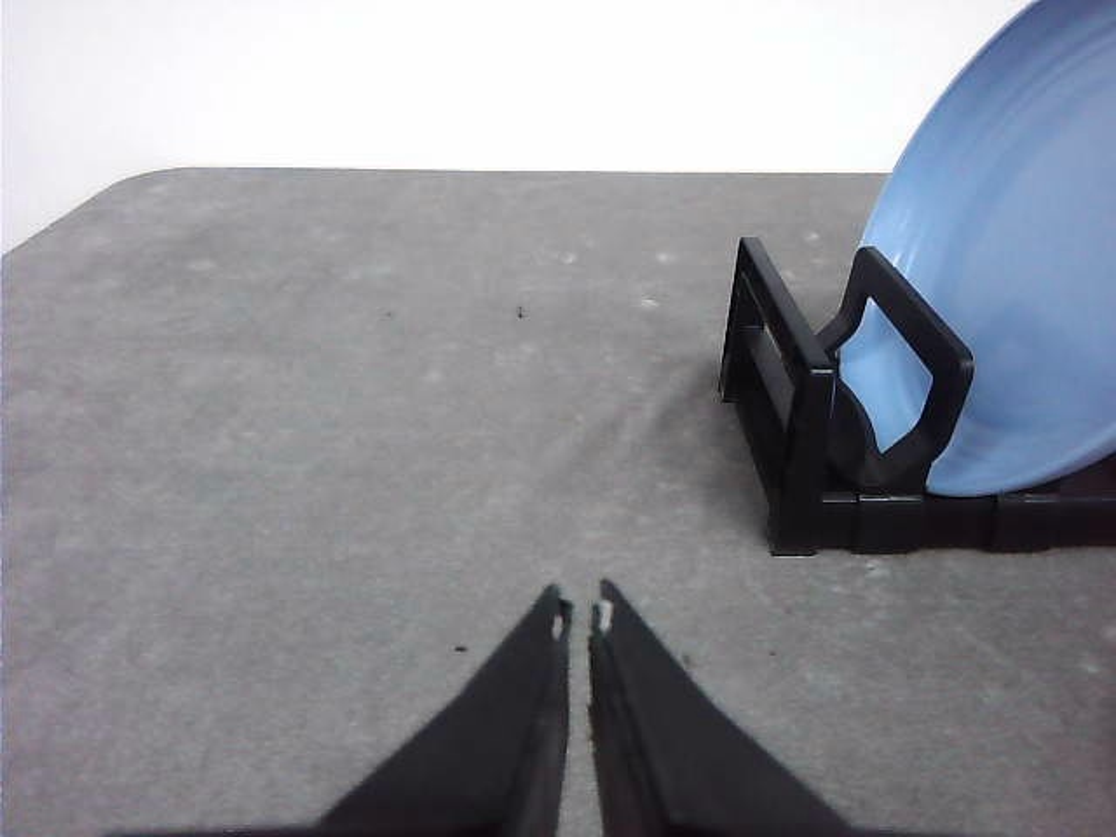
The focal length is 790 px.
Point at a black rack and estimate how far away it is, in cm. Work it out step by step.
Location: (839, 492)
Endpoints: (918, 293), (918, 548)
Apparent size = 548 − 293 = 255 px
True size ≈ 9.6 cm
Depth = focal length × true size ÷ apparent size = 790 × 9.6 ÷ 255 = 29.7 cm
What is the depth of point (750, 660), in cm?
25.6
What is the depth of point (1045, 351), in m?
0.291
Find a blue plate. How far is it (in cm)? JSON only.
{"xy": [994, 213], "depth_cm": 34.2}
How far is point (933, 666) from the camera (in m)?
0.254
